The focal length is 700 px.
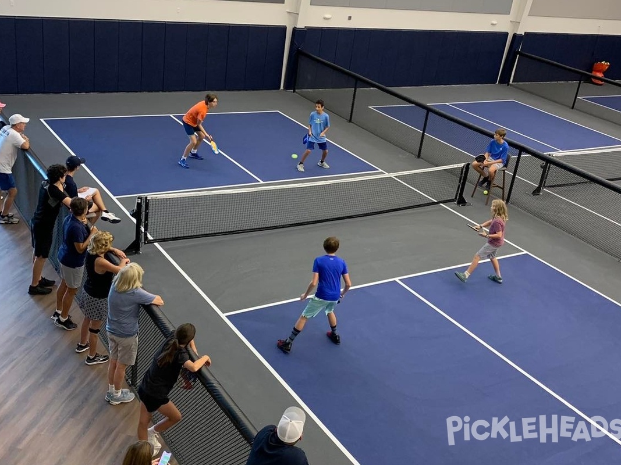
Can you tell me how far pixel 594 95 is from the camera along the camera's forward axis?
27.4 metres

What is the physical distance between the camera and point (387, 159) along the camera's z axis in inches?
667

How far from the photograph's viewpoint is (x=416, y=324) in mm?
10199

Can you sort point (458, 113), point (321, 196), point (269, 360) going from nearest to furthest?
point (269, 360) → point (321, 196) → point (458, 113)

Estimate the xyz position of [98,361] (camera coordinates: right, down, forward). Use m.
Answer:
(-2.52, 1.54, 8.29)

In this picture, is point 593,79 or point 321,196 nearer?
point 321,196

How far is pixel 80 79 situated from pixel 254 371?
12.3 meters

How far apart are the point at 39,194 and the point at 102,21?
388 inches

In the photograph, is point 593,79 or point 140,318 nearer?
point 140,318

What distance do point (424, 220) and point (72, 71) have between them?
33.3 ft

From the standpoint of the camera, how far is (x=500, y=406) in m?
8.74

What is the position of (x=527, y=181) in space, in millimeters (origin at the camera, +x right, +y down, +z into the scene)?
(5140, -1206, 16568)

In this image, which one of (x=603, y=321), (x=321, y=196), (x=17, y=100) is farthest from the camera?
(x=17, y=100)

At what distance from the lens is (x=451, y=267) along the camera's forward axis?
1208 centimetres

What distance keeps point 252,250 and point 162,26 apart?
9765 millimetres

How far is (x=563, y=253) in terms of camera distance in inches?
528

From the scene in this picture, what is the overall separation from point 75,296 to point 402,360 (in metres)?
4.51

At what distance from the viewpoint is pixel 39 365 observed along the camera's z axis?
809cm

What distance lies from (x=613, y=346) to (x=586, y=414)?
2015 mm

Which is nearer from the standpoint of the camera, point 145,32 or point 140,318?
point 140,318

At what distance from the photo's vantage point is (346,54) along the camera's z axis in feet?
74.6

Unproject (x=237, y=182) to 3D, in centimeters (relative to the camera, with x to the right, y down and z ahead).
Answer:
(-150, -103, 1431)

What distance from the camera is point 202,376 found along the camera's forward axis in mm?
6161
